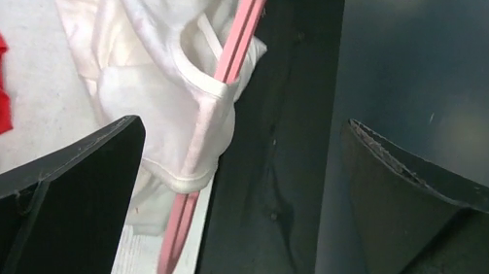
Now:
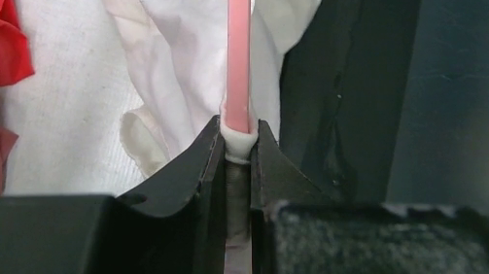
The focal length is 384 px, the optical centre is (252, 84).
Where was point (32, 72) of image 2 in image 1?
[11, 127]
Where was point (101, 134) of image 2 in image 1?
hidden
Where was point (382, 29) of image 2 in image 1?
[307, 87]
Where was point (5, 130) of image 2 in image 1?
out of view
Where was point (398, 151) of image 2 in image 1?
[326, 187]
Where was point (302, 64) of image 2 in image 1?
[243, 116]
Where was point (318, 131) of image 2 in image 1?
[257, 172]
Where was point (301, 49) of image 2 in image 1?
[243, 103]
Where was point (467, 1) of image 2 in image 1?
[374, 64]
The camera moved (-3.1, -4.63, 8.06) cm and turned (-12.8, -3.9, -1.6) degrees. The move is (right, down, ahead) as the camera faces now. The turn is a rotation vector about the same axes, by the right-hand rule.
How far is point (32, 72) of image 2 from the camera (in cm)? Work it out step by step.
In image 1: (11, 127)
Lens distortion: small
With the camera's turn undone = (11, 127) rotated by (12.8, 3.9, 1.6) degrees = (46, 35)
Parallax in y = 35 - 72 = -37 px
Pixels from centre = 35 - 84 = -49 px
Depth = (focal length * move down - pixels from centre * move ahead) / parallax = (384 * (-4.63) - (-49) * 8.06) / (-37) = (-1777.92 - (-394.94)) / (-37) = -1382.98 / (-37) = 37.4 cm
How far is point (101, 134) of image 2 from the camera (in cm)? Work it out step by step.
In image 1: hidden, so can't triangulate
Depth ≈ 38.3 cm
